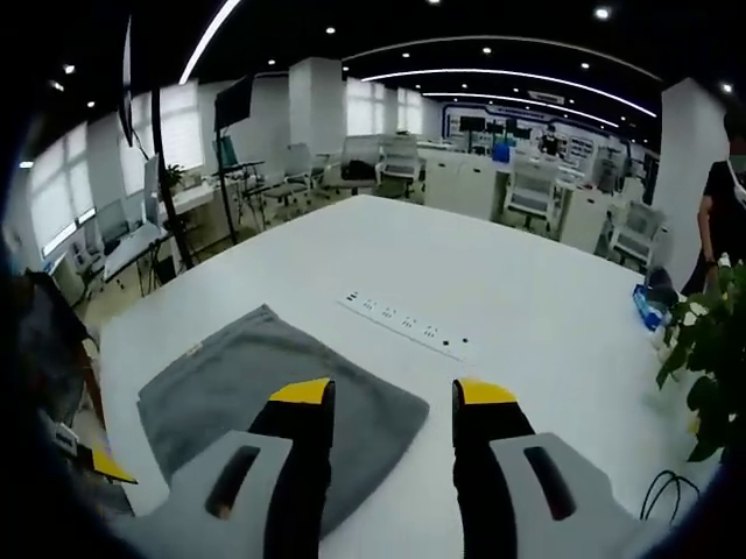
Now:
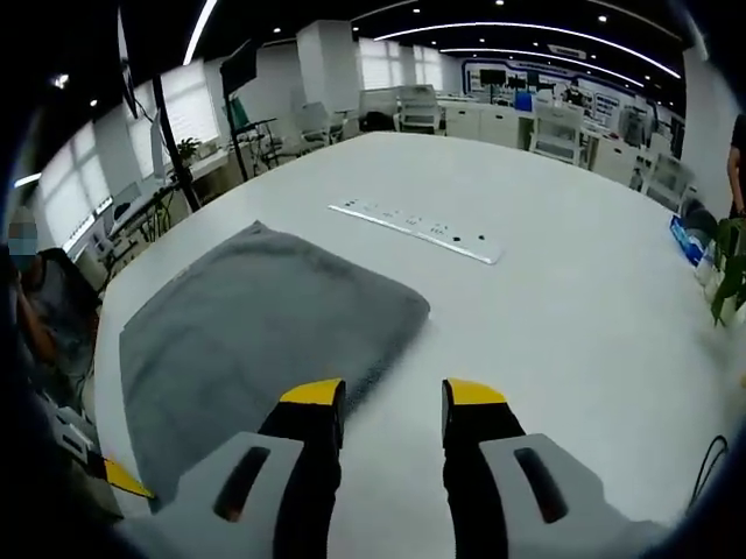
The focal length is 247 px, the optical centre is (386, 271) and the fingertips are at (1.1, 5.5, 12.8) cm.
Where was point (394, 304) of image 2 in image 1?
[408, 417]
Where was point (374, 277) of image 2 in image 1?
[389, 386]
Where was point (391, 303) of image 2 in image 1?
[406, 416]
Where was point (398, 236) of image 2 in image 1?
[397, 339]
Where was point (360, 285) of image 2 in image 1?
[378, 396]
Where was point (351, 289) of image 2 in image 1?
[370, 398]
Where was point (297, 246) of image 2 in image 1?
[314, 346]
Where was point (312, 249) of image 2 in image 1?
[330, 353]
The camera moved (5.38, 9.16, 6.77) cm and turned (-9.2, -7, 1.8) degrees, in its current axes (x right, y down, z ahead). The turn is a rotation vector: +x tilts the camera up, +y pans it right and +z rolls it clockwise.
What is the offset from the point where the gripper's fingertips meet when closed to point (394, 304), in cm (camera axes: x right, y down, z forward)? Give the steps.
Match in image 1: (408, 417)
Lens distortion: too large to triangulate
Depth by eye ≈ 21.4 cm
Right of the camera = (x − centre x) × depth / focal length = (394 − 386) × 21.4 / 247 = 0.7 cm
Down from the camera = (y − centre y) × depth / focal length = (304 − 271) × 21.4 / 247 = 2.9 cm
Offset = (right, down, depth) − fingertips = (0.7, 2.9, 21.4) − (1.1, 5.5, 12.8) = (-0.4, -2.6, 8.6) cm
Would closing now pinch that exact spot? no
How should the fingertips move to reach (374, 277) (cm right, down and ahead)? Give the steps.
Match in image 1: (389, 386)
Lens distortion: too large to triangulate
Depth by eye ≈ 23.8 cm
Right of the camera = (x − centre x) × depth / focal length = (374 − 386) × 23.8 / 247 = -1.2 cm
Down from the camera = (y − centre y) × depth / focal length = (277 − 271) × 23.8 / 247 = 0.6 cm
Offset = (right, down, depth) − fingertips = (-1.2, 0.6, 23.8) − (1.1, 5.5, 12.8) = (-2.3, -4.9, 11.0) cm
Would closing now pinch that exact spot? no
